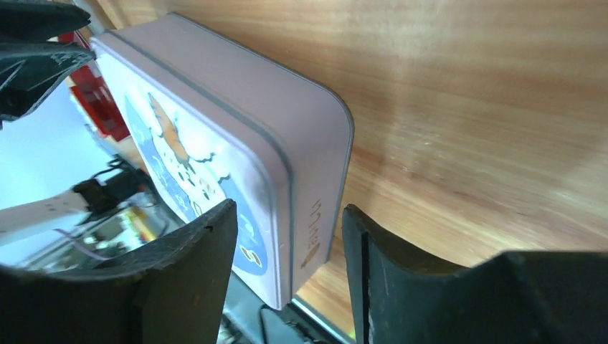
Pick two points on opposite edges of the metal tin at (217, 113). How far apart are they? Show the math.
Physical span ~ 19.4 cm
Opposite edges: (131, 27), (333, 231)
Span in the image = sqrt((333 - 131)**2 + (231 - 27)**2) = 287 px
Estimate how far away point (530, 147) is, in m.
0.109
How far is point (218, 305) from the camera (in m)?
0.115
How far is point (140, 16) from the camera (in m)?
0.265
